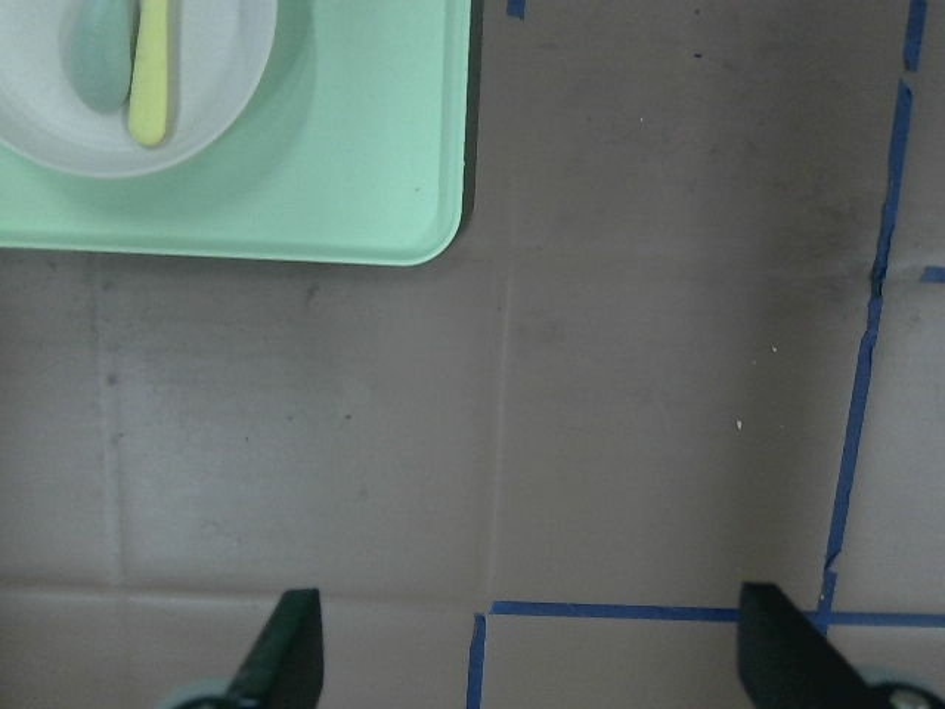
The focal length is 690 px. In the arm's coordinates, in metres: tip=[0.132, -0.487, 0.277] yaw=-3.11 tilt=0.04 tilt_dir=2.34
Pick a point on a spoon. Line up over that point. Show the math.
Spoon: pixel (99, 48)
Where the gripper would land: (486, 390)
Error right in the image ≈ -0.215 m
Error up in the image ≈ 0.206 m
Image right, in the arm's axes = (cos(yaw), sin(yaw)) = (cos(-3.11), sin(-3.11)) = (-1.000, -0.032)
Image up, in the arm's axes = (-sin(yaw), cos(yaw)) = (0.032, -1.000)
Move = error right × image right + error up × image up = -0.215 × (-1.000, -0.032) + 0.206 × (0.032, -1.000) = (0.222, -0.199) m
Target = tip + move = (0.132, -0.487) + (0.222, -0.199) = (0.354, -0.686) m
Length of the move = √(0.222² + (-0.199)²) = 0.298 m
Lined up to begin with (within 0.02 m)? 0.298 ≥ 0.02, so no
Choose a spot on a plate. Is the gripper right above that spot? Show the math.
Plate: pixel (222, 50)
Where the gripper would land: (486, 390)
Error right in the image ≈ -0.149 m
Error up in the image ≈ 0.205 m
Image right, in the arm's axes = (cos(yaw), sin(yaw)) = (cos(-3.11), sin(-3.11)) = (-1.000, -0.032)
Image up, in the arm's axes = (-sin(yaw), cos(yaw)) = (0.032, -1.000)
Move = error right × image right + error up × image up = -0.149 × (-1.000, -0.032) + 0.205 × (0.032, -1.000) = (0.156, -0.200) m
Target = tip + move = (0.132, -0.487) + (0.156, -0.200) = (0.288, -0.687) m
Length of the move = √(0.156² + (-0.200)²) = 0.254 m
Lined up (within 0.02 m)? 0.254 ≥ 0.02, so no
